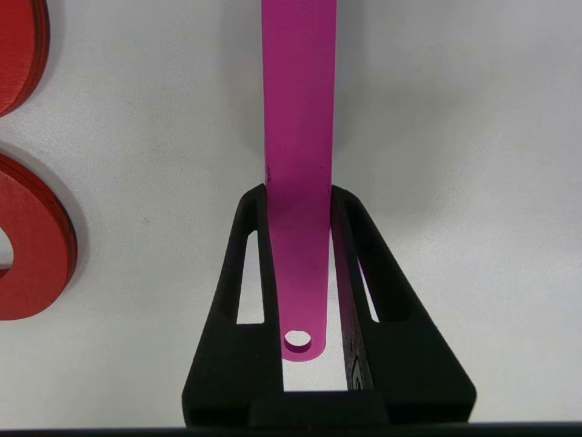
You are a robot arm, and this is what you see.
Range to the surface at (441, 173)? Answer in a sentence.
I'd estimate 137 millimetres.

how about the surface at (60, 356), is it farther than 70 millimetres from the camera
Yes.

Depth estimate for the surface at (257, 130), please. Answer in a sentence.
I'd estimate 127 millimetres.

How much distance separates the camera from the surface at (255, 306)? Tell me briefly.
Roughly 161 millimetres.

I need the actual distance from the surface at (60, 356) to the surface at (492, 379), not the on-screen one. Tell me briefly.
About 196 millimetres.

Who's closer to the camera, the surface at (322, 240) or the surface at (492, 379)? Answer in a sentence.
Pretty sure it's the surface at (322, 240).

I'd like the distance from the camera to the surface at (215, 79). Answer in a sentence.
I'd estimate 120 millimetres.

